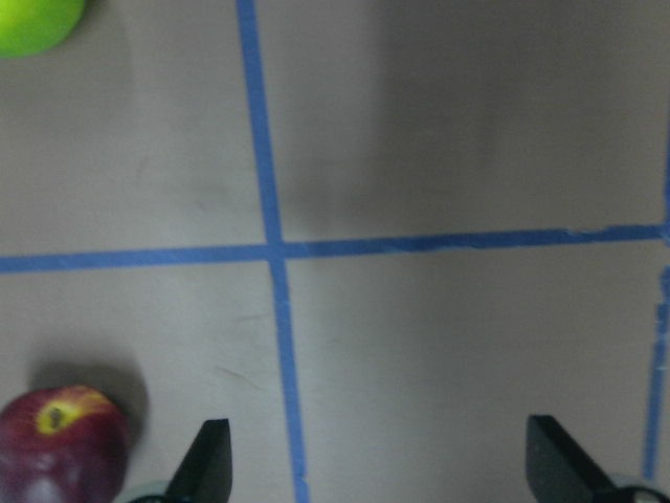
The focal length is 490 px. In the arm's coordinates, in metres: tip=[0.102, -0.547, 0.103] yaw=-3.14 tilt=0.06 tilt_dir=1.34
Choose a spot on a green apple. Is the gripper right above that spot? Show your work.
Green apple: at (34, 25)
Going straight down, the gripper lands at: (364, 322)
Gap right in the picture ≈ -0.143 m
Gap up in the picture ≈ 0.148 m
Picture right, in the arm's axes = (cos(yaw), sin(yaw)) = (cos(-3.14), sin(-3.14)) = (-1.000, -0.002)
Picture up, in the arm's axes = (-sin(yaw), cos(yaw)) = (0.002, -1.000)
Move = gap right × picture right + gap up × picture up = -0.143 × (-1.000, -0.002) + 0.148 × (0.002, -1.000) = (0.143, -0.148) m
New position = tip + move = (0.102, -0.547) + (0.143, -0.148) = (0.245, -0.695) m
Distance to move = √(0.143² + (-0.148)²) = 0.206 m
Lined up (within 0.02 m)? 0.206 ≥ 0.02, so no
